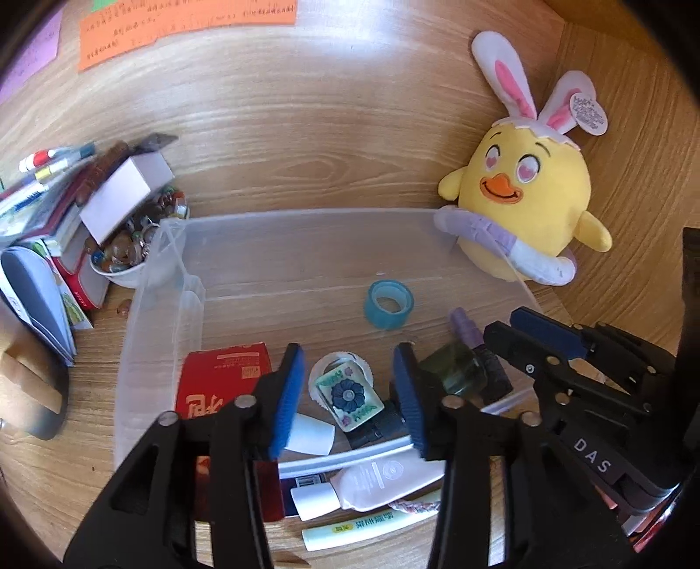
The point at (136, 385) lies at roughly 9.1 cm from the camera.
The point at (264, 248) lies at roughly 19.7 cm from the camera.
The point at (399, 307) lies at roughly 21.9 cm from the camera.
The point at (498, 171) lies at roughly 21.3 cm from the camera.
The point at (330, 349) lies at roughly 19.8 cm from the camera.
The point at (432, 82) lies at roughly 20.8 cm from the camera.
